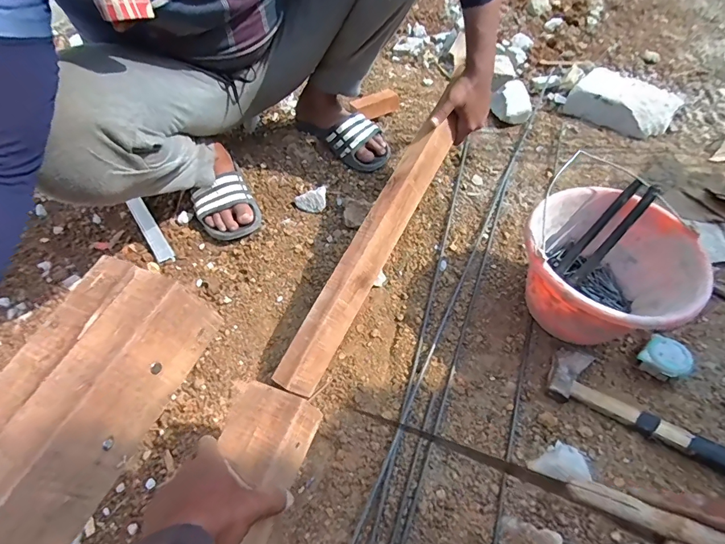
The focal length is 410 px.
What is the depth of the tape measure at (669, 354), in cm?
63.2
